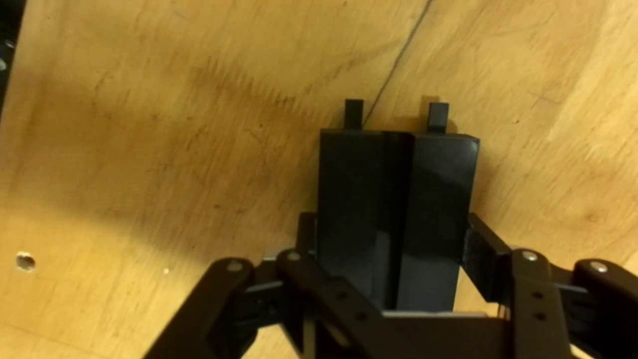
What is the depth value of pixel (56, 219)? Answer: That's 17 centimetres.
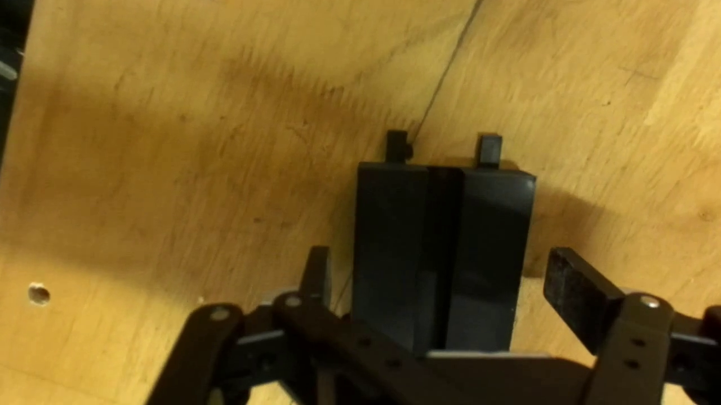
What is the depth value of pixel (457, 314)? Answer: That's 16 centimetres.
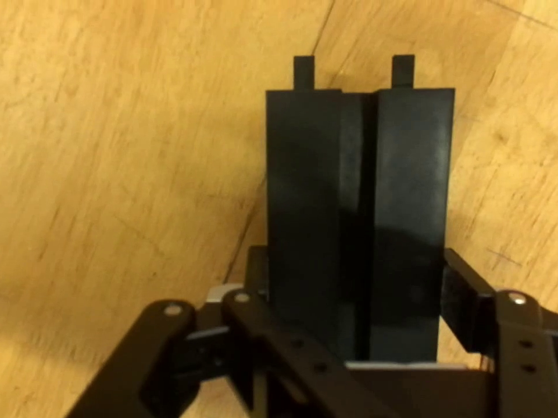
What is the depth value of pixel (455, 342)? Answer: That's 20 centimetres.
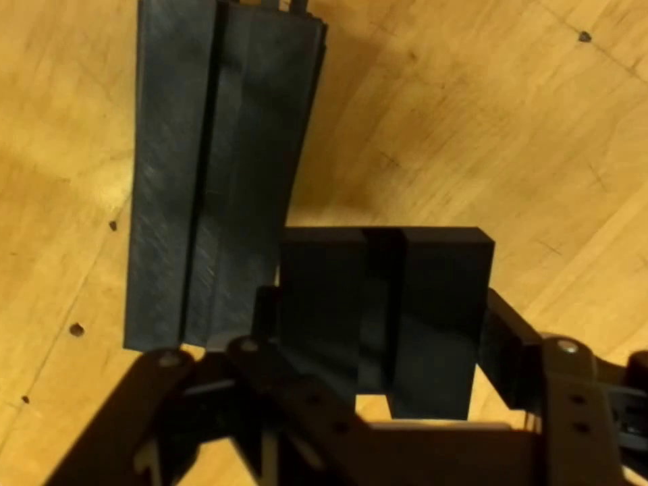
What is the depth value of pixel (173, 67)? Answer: That's 18 centimetres.
